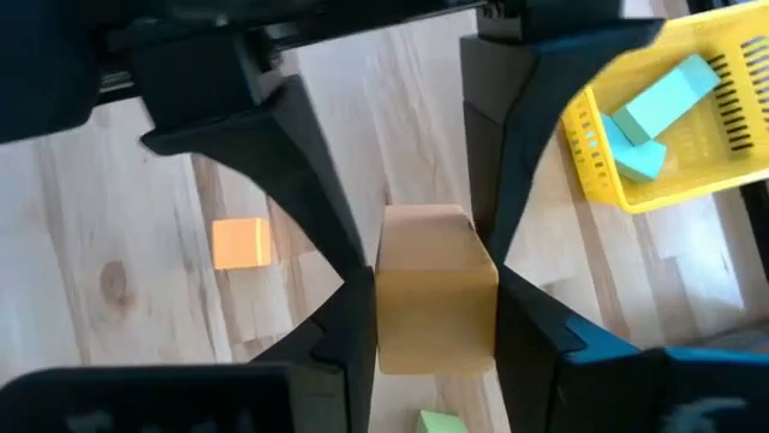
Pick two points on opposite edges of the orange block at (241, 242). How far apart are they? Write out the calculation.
Real size ≈ 3.0 cm
Endpoints: (240, 219), (243, 267)
Size in the image = sqrt((243 - 240)^2 + (267 - 219)^2) = 48 px
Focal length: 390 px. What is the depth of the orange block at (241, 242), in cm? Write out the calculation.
Distance from the camera = focal length * real size / size in the image = 390 * 3.0 / 48 = 24.4 cm
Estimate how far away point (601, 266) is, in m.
0.294
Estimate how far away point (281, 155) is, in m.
0.094
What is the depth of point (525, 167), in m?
0.117
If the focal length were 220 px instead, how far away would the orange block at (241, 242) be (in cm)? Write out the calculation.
Distance from the camera = focal length * real size / size in the image = 220 * 3.0 / 48 = 13.8 cm
